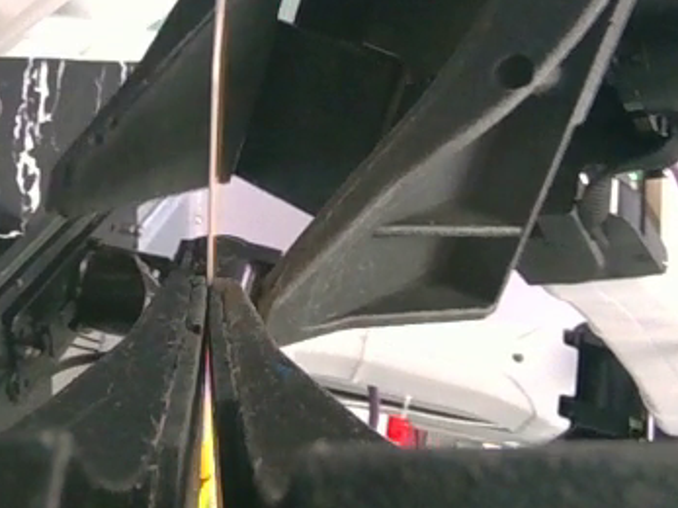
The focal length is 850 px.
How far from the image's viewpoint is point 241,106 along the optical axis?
238mm

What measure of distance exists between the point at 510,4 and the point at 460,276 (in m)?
0.07

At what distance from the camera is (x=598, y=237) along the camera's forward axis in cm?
33.4

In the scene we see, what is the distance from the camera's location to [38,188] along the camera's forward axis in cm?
51.1

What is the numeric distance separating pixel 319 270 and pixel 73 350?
46.7 centimetres

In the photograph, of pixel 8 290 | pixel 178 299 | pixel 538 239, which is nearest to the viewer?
pixel 178 299

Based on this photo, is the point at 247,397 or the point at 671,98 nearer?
the point at 247,397

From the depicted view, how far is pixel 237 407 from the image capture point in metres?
0.09

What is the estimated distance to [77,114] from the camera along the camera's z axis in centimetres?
54.8

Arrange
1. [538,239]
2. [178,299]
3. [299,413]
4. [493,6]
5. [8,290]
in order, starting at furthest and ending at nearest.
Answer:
[8,290], [538,239], [493,6], [178,299], [299,413]

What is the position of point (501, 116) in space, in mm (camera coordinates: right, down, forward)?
(34, -30, 186)

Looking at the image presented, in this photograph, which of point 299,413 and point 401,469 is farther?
point 299,413

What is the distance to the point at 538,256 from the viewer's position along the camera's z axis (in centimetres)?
33.6

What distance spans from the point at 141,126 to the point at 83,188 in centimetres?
2.2

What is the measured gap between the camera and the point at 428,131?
183mm

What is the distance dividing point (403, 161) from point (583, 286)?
0.21 meters

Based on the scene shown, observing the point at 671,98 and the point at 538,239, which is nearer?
the point at 671,98

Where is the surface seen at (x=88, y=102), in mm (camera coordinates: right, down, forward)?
(-174, -105, 564)

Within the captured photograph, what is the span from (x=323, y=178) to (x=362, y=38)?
4.2 centimetres

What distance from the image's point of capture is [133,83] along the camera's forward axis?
0.20 metres

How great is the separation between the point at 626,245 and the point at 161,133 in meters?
0.20

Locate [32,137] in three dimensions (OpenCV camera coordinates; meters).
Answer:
(-0.186, -0.070, 0.489)

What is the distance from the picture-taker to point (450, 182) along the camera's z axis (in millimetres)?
201
